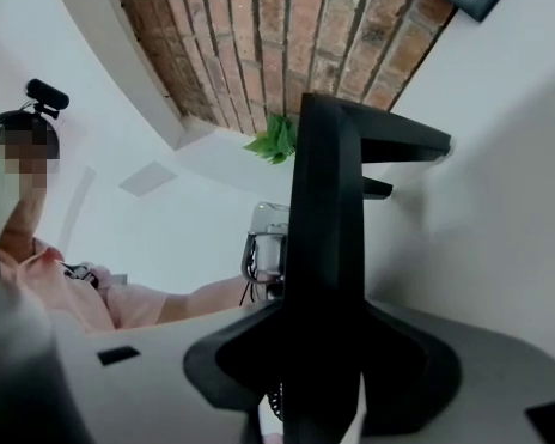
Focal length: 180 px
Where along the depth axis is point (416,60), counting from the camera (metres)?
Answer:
The depth is 0.161 metres.
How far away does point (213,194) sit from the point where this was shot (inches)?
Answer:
It's roughly 29.8 inches from the lens.
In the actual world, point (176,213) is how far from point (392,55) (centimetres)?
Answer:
88.0 centimetres
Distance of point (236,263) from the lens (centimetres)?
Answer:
The depth is 69.0 centimetres.
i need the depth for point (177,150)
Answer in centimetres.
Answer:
Roughly 66.0 centimetres.
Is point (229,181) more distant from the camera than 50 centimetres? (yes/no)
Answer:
yes
